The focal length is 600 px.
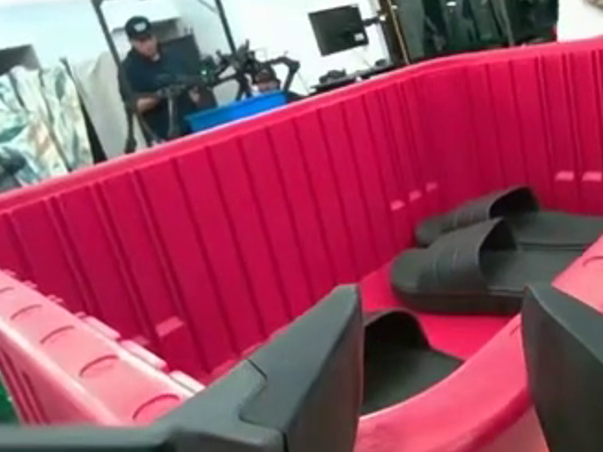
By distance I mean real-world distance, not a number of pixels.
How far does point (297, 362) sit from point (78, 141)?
5043 millimetres

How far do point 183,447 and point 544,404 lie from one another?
0.226ft

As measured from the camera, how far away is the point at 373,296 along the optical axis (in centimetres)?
56.5

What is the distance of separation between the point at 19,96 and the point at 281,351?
5022 mm

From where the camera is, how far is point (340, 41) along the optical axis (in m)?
4.319

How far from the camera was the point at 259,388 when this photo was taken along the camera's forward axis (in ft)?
0.228

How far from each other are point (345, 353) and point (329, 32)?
4432mm

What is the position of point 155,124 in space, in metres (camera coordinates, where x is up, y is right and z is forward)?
(0.630, -0.883, 3.861)

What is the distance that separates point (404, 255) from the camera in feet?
1.878

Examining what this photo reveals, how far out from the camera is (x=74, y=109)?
477.7cm

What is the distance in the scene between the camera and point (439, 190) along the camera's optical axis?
645mm

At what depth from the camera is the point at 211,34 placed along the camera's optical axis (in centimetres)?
474.0

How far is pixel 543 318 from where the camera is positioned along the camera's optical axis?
0.287ft

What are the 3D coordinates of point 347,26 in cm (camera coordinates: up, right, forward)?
(146.2, 34.4, 434.9)

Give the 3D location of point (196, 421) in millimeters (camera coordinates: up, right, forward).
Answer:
(-20, -10, 63)

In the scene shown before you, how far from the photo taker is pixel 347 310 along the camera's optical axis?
0.092m
